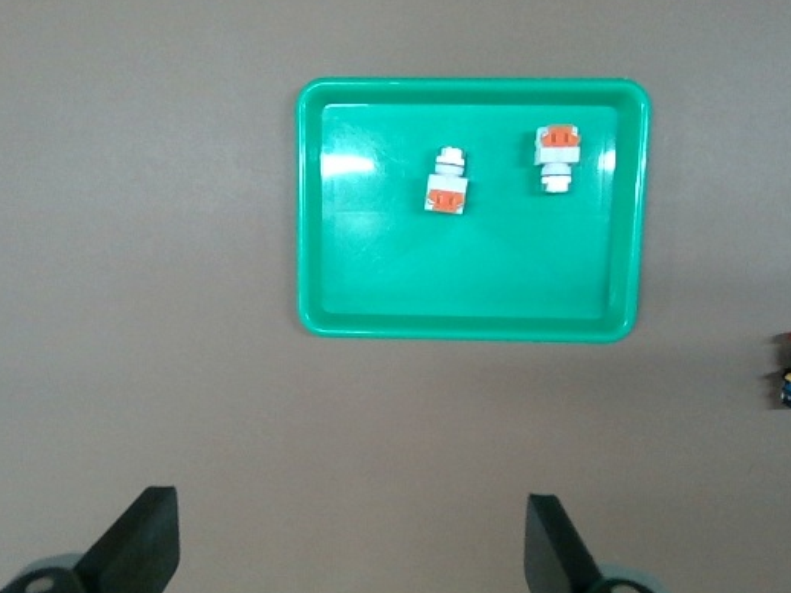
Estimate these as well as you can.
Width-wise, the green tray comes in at 13.3 inches.
